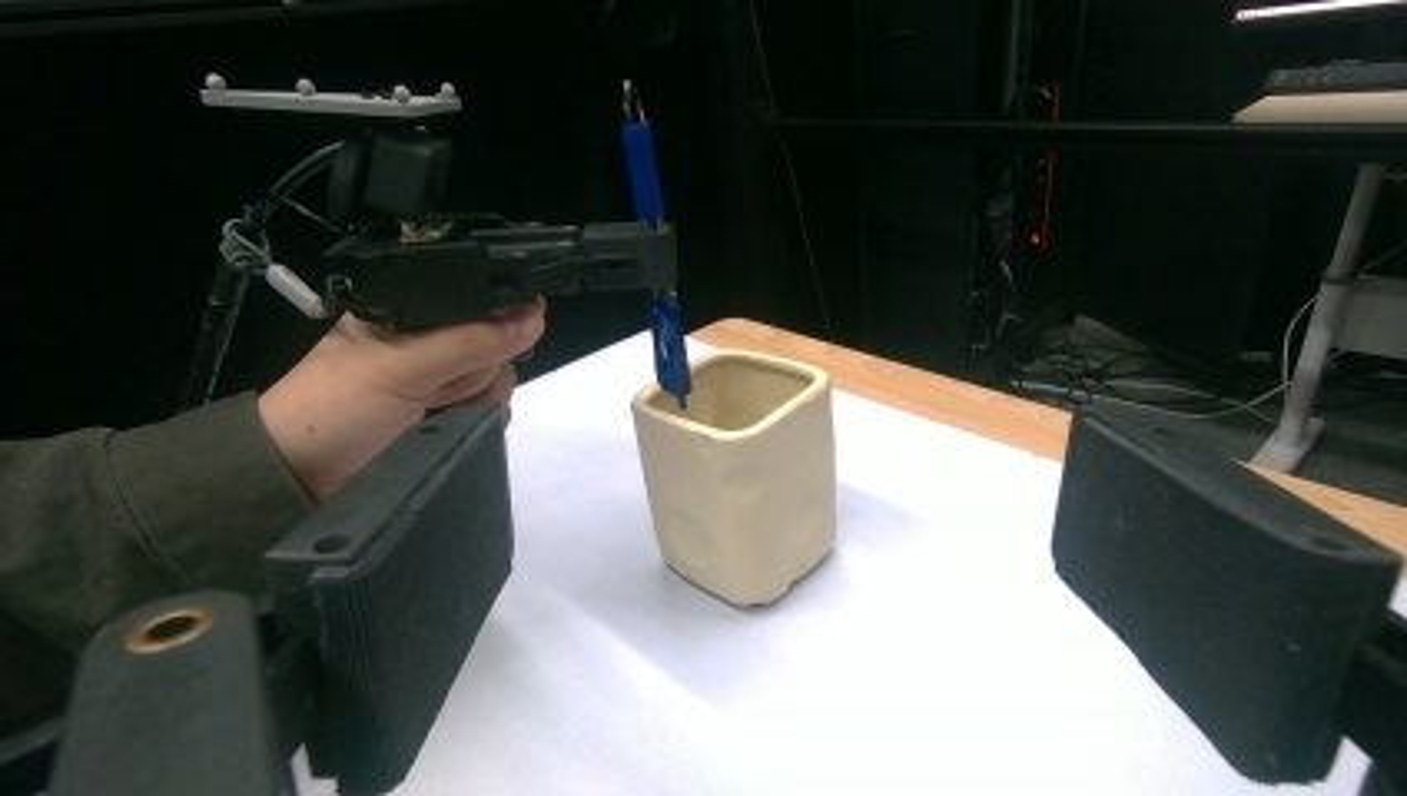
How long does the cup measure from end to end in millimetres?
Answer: 135 millimeters
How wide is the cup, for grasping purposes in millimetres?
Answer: 95 millimeters
